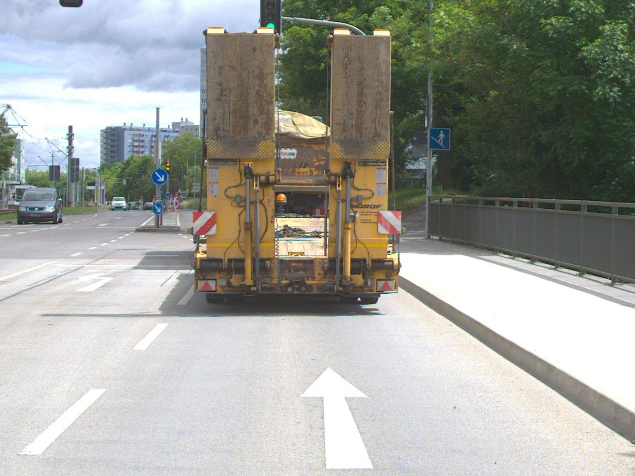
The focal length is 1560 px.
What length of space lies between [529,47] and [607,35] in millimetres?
1710

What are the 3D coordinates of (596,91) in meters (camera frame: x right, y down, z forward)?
(6.14, -3.21, 34.29)

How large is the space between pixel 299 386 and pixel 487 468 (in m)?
3.85

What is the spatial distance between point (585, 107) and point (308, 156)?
32.0 ft

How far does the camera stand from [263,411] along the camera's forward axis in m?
11.0

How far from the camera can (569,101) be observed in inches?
1350

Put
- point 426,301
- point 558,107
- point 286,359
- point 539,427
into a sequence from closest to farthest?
point 539,427 → point 286,359 → point 426,301 → point 558,107

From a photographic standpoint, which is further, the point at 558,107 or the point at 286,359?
the point at 558,107

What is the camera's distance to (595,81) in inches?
1353

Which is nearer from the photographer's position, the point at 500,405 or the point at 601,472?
the point at 601,472

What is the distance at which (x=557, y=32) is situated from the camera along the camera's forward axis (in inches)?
1432

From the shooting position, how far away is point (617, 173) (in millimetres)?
36529

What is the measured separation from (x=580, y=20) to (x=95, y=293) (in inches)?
581

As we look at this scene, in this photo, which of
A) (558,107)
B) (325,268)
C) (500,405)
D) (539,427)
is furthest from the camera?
(558,107)

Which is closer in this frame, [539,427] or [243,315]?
[539,427]

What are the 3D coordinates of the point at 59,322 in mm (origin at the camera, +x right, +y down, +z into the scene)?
(-3015, 986, 18292)

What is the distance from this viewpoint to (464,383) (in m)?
12.6

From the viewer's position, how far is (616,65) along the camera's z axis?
33313mm

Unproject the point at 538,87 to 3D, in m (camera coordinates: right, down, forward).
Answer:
(5.03, -3.40, 35.47)

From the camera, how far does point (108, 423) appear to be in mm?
10330

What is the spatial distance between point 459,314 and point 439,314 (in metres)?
0.43

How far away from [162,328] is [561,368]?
20.5 feet

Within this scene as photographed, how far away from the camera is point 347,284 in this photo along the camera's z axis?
18.9 metres
